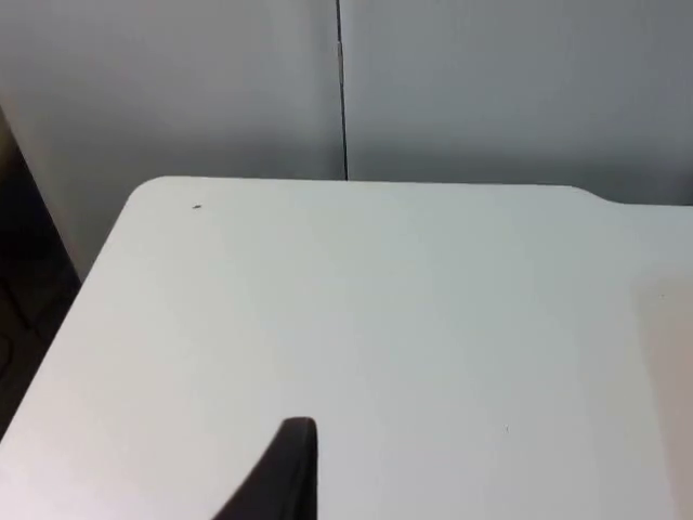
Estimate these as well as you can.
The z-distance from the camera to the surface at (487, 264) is 63.4 centimetres.
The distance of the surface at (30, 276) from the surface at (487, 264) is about 149.7 centimetres.
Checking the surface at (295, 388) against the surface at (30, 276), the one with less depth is the surface at (295, 388).
